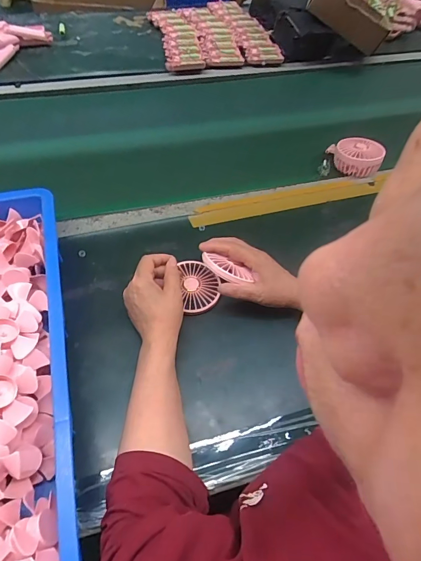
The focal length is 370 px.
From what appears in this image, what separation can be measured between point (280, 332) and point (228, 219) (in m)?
0.217

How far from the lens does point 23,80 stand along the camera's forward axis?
83.4 centimetres

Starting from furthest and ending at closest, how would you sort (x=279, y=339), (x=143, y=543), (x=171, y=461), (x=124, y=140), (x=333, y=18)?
(x=333, y=18), (x=124, y=140), (x=279, y=339), (x=171, y=461), (x=143, y=543)

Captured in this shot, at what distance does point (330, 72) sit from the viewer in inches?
37.14

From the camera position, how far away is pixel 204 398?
0.462 meters

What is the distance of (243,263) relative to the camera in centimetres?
50.5

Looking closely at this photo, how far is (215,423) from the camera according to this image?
442mm

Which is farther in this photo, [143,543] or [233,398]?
[233,398]

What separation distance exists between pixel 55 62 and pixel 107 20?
11.04 inches

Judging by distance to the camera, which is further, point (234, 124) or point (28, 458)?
point (234, 124)

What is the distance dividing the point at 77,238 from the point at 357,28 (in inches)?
38.10

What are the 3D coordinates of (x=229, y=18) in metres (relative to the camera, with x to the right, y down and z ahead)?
(0.056, -0.752, 1.046)

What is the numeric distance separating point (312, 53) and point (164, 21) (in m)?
0.429

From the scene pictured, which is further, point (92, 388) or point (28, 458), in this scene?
point (92, 388)

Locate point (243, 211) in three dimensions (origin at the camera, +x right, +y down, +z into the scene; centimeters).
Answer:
(5.8, -11.9, 63.2)

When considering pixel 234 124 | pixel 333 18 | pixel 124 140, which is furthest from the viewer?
pixel 333 18

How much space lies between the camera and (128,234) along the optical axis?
1.915ft

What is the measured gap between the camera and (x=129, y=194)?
0.739m

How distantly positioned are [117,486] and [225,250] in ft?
1.000

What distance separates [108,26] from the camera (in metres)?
1.021

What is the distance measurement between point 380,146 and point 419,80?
1.654ft

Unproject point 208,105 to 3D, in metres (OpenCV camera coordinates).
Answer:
(-0.005, -0.415, 0.867)

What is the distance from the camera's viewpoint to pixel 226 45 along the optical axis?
933 millimetres
